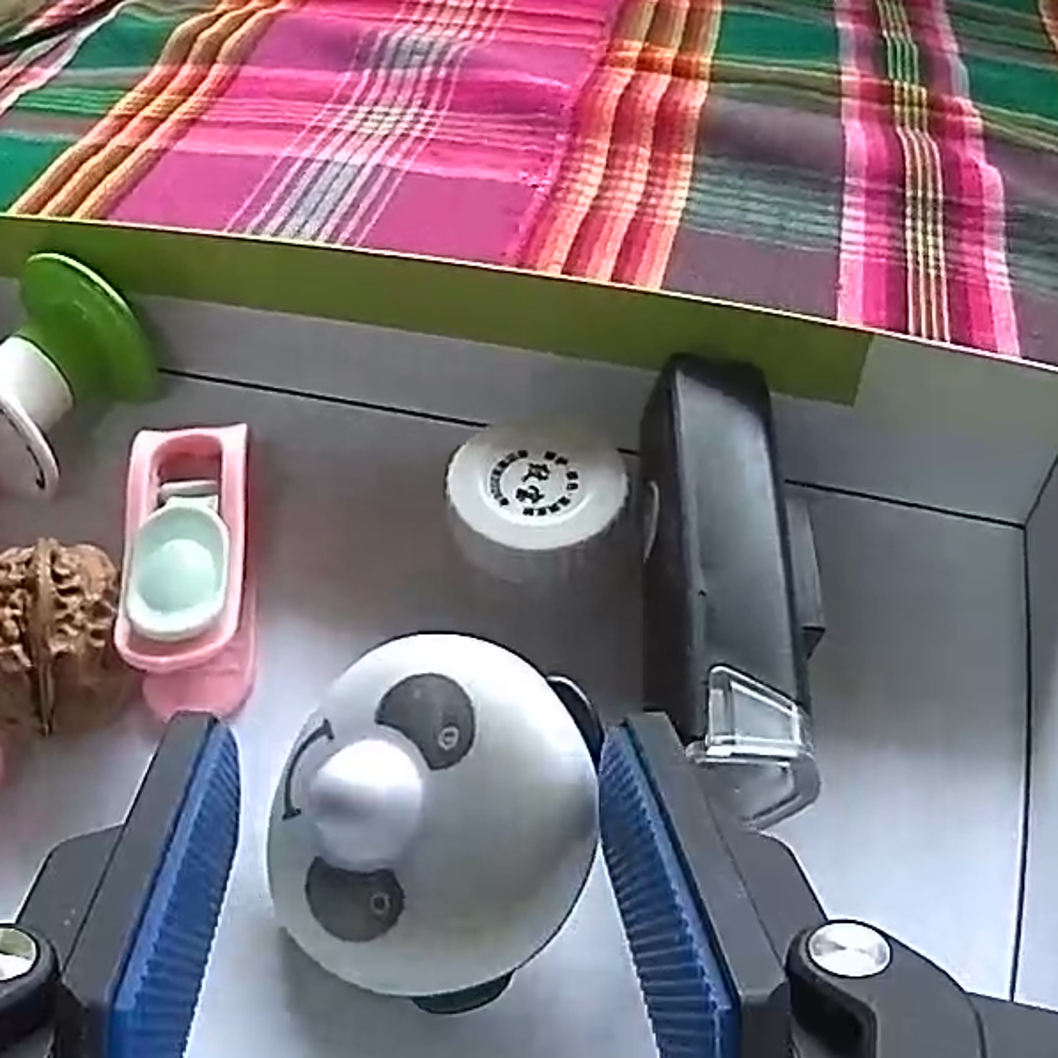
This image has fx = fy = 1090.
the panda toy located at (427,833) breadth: 3.4 centimetres
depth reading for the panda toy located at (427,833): 10.7 centimetres
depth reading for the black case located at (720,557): 13.5 centimetres
